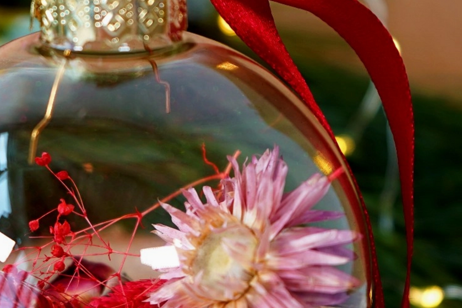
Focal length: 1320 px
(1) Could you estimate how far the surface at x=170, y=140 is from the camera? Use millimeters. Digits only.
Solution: 205
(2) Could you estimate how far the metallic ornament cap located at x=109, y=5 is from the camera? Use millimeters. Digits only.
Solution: 205
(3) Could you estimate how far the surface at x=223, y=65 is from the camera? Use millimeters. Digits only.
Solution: 214
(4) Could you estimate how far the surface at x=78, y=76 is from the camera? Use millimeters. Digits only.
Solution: 208
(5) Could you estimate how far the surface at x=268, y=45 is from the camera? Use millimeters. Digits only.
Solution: 229
